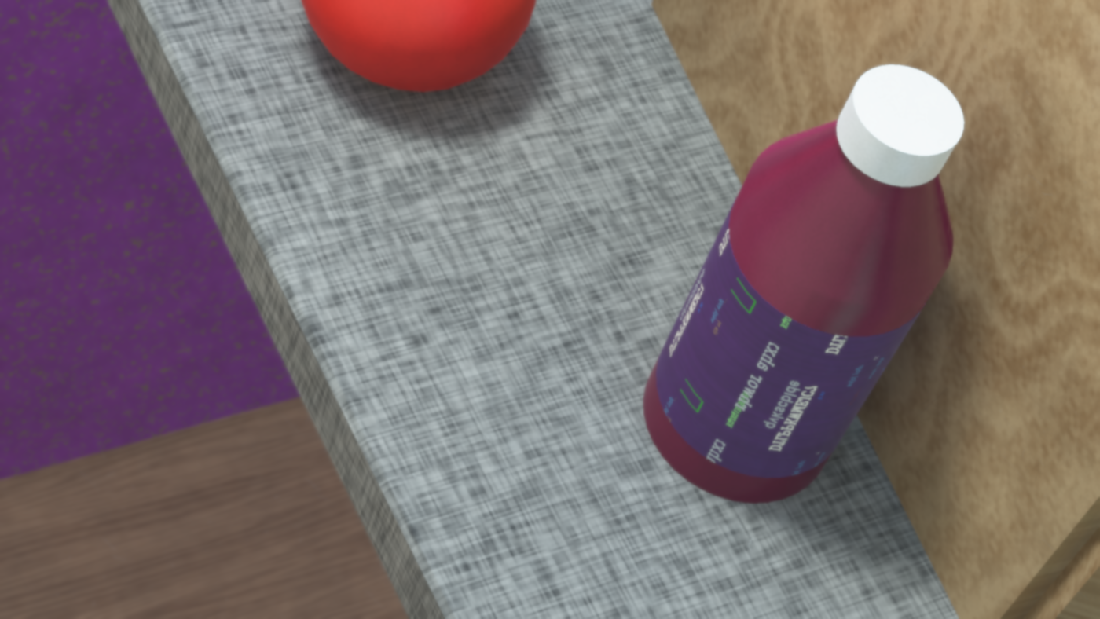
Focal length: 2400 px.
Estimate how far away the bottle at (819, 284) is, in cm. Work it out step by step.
True span ≈ 5.9 cm
Edges: (722, 225), (905, 337)
Span in the image = √((905 − 722)² + (337 − 225)²) = 215 px
Distance = focal length × true span / span in the image = 2400 × 5.9 / 215 = 65.9 cm
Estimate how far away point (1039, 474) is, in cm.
66.3
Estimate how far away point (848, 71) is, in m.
0.719
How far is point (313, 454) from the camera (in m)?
1.795
